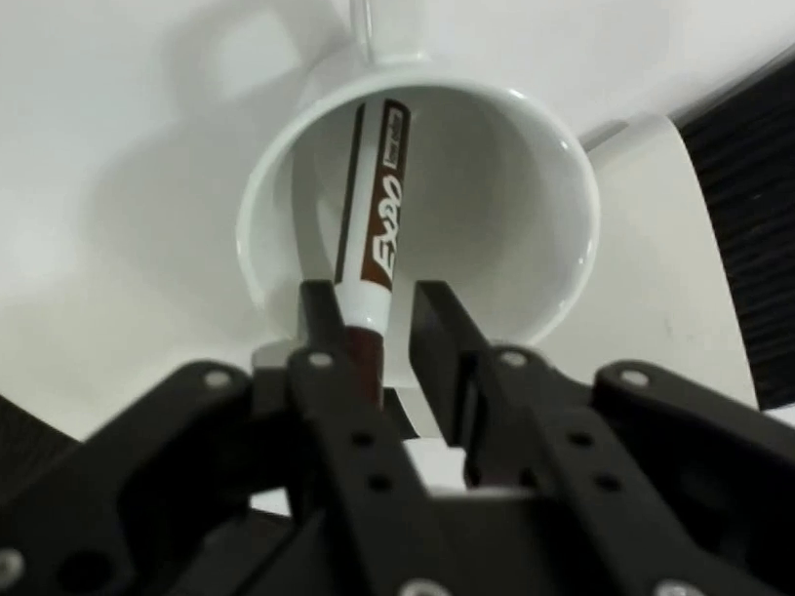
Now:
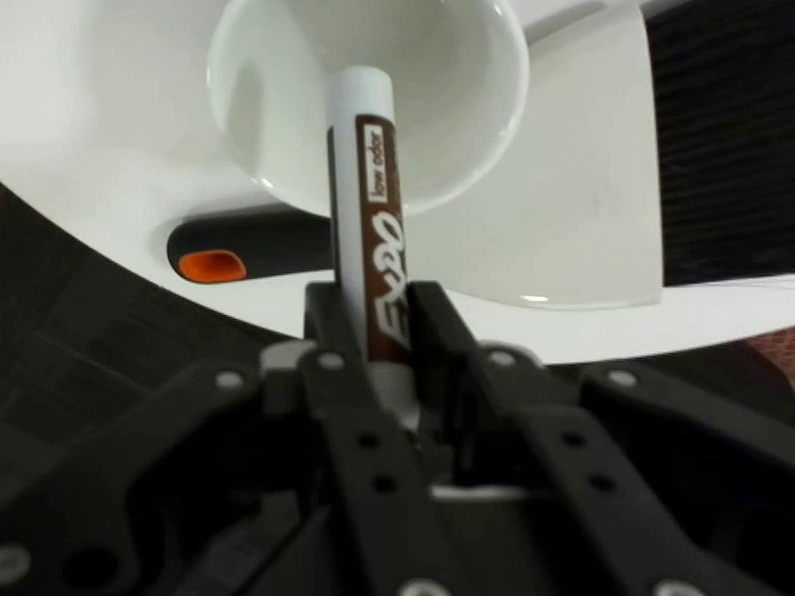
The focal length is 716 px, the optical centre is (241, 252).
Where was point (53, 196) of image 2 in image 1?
[57, 400]
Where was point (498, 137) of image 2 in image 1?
[576, 270]
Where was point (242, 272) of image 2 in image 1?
hidden
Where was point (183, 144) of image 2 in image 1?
[198, 324]
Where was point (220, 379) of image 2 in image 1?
on the gripper
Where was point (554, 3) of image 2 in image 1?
[574, 128]
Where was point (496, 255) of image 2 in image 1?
hidden
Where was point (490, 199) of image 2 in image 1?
[547, 339]
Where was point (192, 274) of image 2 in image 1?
hidden
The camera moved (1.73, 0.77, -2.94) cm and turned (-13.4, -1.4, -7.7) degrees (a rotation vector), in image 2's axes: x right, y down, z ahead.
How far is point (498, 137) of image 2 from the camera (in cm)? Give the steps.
Same point in image 1: (576, 270)
Lens distortion: small
Corrected for the turn = (576, 270) rotated by (13.4, 1.4, 7.7) degrees = (608, 148)
Disparity in x = 608 - 498 = 110 px
Pixels from centre = 608 - 241 = 367 px
Depth = (focal length * move right - pixels from centre * move ahead) / disparity = (716 * 1.73 - 367 * (-2.94)) / 110 = (1238.68 - (-1078.98)) / 110 = 2317.66 / 110 = 21.1 cm
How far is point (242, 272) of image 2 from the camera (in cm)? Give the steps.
Same point in image 1: hidden, so can't triangulate
Depth: about 35.8 cm
